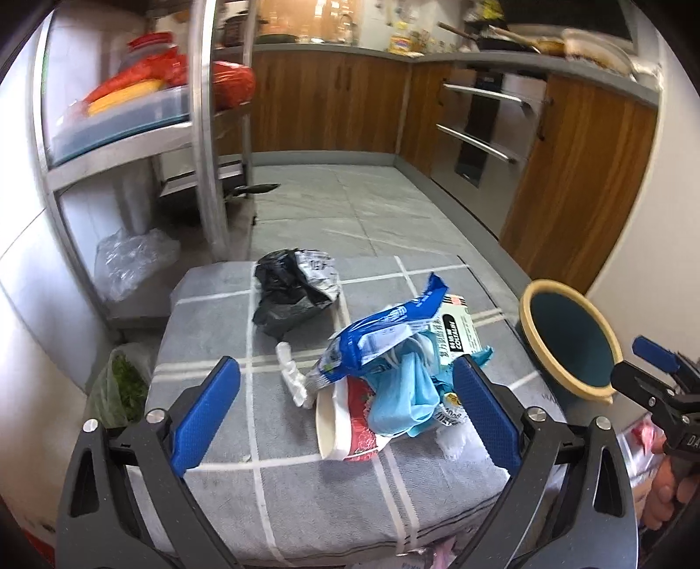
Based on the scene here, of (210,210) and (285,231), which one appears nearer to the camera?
(210,210)

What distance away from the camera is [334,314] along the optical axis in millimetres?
366

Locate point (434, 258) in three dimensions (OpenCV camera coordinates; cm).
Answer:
(16.4, -5.3, 48.6)

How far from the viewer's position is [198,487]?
0.173 meters

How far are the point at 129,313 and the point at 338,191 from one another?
3.517ft

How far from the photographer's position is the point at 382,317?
211mm

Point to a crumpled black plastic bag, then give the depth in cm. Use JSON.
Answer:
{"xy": [287, 298], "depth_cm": 32.3}

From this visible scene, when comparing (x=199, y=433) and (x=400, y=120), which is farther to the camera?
(x=400, y=120)

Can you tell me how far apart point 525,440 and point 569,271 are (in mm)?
757

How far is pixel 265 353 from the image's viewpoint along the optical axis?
307mm

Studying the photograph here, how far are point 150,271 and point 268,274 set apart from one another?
0.431 meters

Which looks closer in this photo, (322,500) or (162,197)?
(322,500)

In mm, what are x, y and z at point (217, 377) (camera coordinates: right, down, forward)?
(-49, 34, 89)

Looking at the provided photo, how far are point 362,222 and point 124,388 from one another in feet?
3.138

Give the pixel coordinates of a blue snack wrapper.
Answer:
(385,328)

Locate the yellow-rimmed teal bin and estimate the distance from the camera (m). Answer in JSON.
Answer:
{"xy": [568, 342], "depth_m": 0.423}

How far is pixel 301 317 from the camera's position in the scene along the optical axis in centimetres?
30.5

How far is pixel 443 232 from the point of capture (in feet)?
3.504

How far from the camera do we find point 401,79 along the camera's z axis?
1.267 metres

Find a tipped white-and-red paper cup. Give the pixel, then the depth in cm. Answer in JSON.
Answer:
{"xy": [345, 424], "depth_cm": 20.7}

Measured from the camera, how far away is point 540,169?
59.8 centimetres
